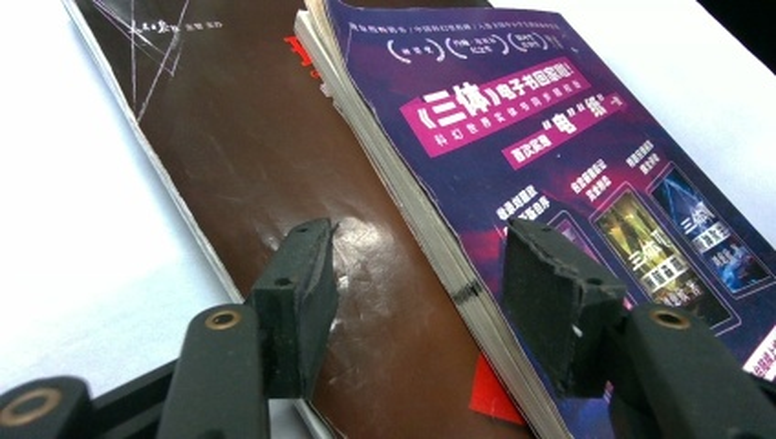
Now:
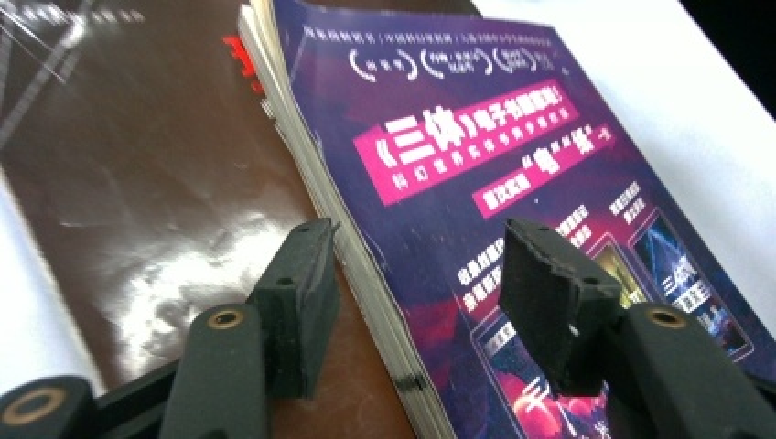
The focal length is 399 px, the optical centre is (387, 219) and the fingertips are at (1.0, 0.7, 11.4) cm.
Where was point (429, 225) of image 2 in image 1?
[468, 174]
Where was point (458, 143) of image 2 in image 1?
[485, 110]
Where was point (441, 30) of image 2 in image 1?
[461, 20]
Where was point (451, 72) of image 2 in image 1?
[473, 54]
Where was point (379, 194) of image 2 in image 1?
[425, 149]
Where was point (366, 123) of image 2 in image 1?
[408, 96]
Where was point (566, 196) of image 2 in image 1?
[585, 152]
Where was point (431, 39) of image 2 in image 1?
[453, 28]
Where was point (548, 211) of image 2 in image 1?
[569, 164]
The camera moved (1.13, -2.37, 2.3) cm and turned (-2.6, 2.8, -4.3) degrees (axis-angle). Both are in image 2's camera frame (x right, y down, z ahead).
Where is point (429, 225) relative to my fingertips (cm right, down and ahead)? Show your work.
Match in image 1: (468, 174)
Lens distortion: small
Without the rotation = (468, 174) rotated by (2.6, -2.8, 4.3) degrees = (452, 162)
Shift in y = 162 - 225 = -63 px
Pixels from centre = 162 - 219 = -57 px
Depth = (focal length · move down - pixels from centre · move ahead) / shift = (399 · (-2.37) - (-57) · 2.3) / (-63) = (-945.63 - (-131.1)) / (-63) = -814.53 / (-63) = 12.9 cm
Right of the camera = (x - centre x) · depth / focal length = (429 - 387) · 12.9 / 399 = 1.4 cm
Down from the camera = (y - centre y) · depth / focal length = (225 - 219) · 12.9 / 399 = 0.2 cm
From the fingertips = (right, down, depth) - fingertips = (1.4, 0.2, 12.9) - (1.0, 0.7, 11.4) = (0.4, -0.5, 1.5) cm
Would closing now pinch that exact spot? no
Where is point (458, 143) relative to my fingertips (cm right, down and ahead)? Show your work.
Match in image 1: (485, 110)
Lens distortion: small
Without the rotation = (485, 110) rotated by (2.6, -2.8, 4.3) degrees = (474, 99)
Shift in y = 99 - 143 = -44 px
Pixels from centre = 99 - 219 = -120 px
Depth = (focal length · move down - pixels from centre · move ahead) / shift = (399 · (-2.37) - (-120) · 2.3) / (-44) = (-945.63 - (-276)) / (-44) = -669.63 / (-44) = 15.2 cm
Right of the camera = (x - centre x) · depth / focal length = (458 - 387) · 15.2 / 399 = 2.7 cm
Down from the camera = (y - centre y) · depth / focal length = (143 - 219) · 15.2 / 399 = -2.9 cm
From the fingertips = (right, down, depth) - fingertips = (2.7, -2.9, 15.2) - (1.0, 0.7, 11.4) = (1.7, -3.6, 3.8) cm
Would closing now pinch that exact spot? no
